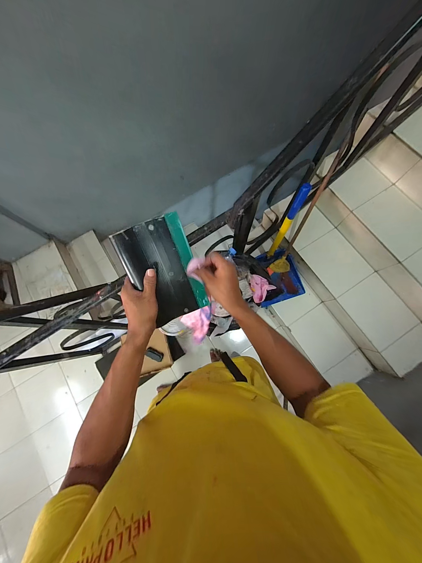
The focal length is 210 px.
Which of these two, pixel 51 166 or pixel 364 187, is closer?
pixel 364 187

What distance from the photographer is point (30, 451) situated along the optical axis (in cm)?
136.9

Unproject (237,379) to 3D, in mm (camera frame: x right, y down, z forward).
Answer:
(56, 212, 446)

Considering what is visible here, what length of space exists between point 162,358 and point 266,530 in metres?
1.20

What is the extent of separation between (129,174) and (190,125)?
724mm

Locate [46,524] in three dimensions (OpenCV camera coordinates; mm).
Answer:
(-189, 279, 237)

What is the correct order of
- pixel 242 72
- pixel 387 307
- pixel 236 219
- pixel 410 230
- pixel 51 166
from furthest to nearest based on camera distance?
1. pixel 242 72
2. pixel 51 166
3. pixel 387 307
4. pixel 410 230
5. pixel 236 219

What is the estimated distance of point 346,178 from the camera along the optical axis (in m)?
1.08

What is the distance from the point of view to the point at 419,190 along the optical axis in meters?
0.93

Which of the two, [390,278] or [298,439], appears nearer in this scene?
[298,439]

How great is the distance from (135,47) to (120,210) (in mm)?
1181

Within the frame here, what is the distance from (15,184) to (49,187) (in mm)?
203

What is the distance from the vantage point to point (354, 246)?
1.13m

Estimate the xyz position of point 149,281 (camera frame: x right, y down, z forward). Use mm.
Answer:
(-113, 0, 382)

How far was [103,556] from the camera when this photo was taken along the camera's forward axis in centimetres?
16.9

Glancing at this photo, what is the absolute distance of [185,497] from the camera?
0.20 metres

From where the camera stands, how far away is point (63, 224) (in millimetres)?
1718

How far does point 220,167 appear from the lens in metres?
2.28

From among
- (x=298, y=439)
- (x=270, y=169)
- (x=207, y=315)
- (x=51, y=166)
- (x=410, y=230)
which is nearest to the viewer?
(x=298, y=439)

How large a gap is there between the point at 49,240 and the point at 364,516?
211.6 cm

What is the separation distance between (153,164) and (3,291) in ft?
5.33

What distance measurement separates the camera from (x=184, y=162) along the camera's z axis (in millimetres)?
2133
